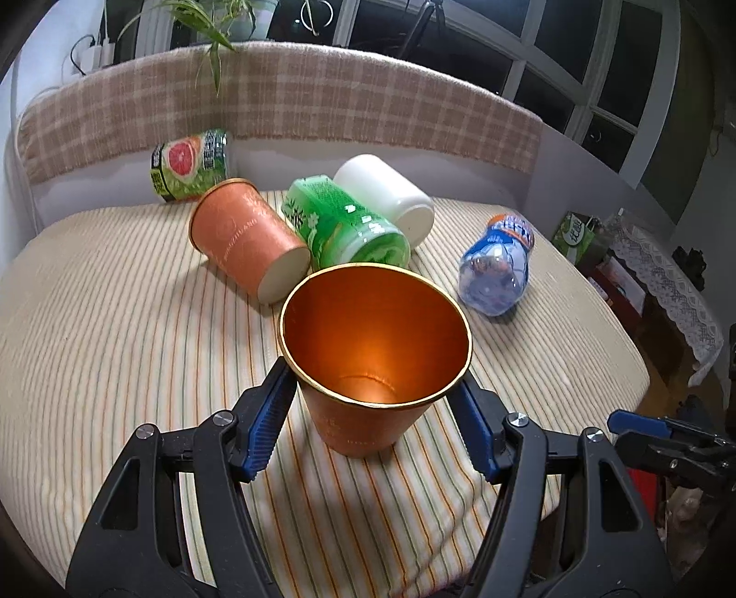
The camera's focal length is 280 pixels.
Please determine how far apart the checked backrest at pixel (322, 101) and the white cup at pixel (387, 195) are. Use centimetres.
18.8
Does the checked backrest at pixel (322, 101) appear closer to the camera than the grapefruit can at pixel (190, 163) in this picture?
No.
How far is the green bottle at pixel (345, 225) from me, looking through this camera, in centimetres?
19.4
